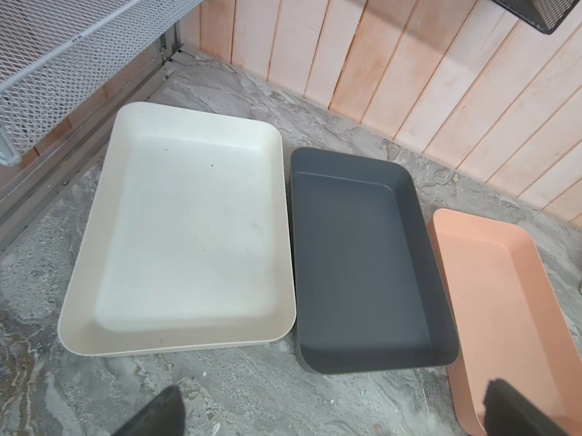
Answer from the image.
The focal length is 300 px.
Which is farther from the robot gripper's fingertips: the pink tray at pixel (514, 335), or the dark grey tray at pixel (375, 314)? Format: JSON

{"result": "pink tray"}

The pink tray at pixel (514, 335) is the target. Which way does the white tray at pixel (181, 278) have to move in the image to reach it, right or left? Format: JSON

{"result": "right"}

